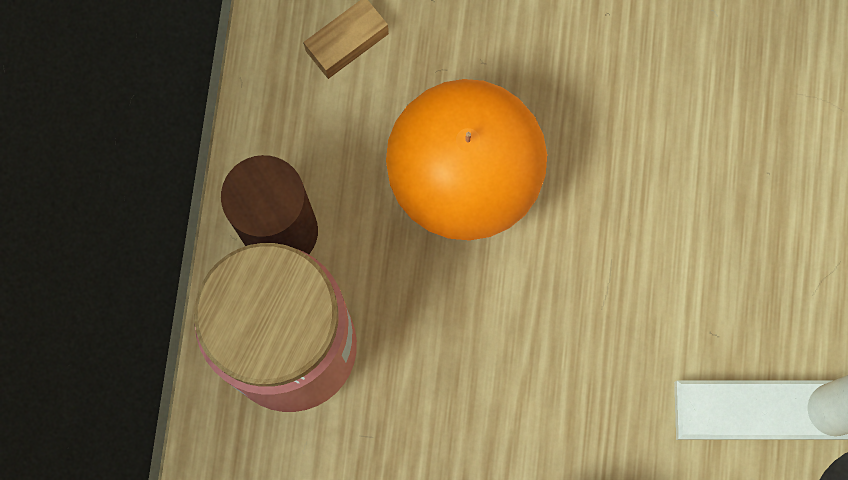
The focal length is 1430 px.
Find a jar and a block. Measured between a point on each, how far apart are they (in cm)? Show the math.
Jar: at (275, 327), depth ≈ 63.8 cm
Block: at (346, 37), depth ≈ 77.6 cm
Gap across the image ≈ 15.1 cm
Depth gap = 77.6 − 63.8 = 13.8 cm
Straight-line distance = √(gap across the image² + depth gap²) = √(15.1² + 13.8²) = 20.5 cm
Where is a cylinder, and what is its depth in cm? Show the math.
Pixel: (269, 204)
Edges: (231, 223), (306, 195)
Apparent size = √((306 − 231)² + (223 − 195)²) = 80 px
Physical size ≈ 3.8 cm
Distance = focal length × physical size / apparent size = 1430 × 3.8 / 80 = 67.9 cm
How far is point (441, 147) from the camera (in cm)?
70.1
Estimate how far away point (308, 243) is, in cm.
74.8
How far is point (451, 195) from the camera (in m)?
0.70
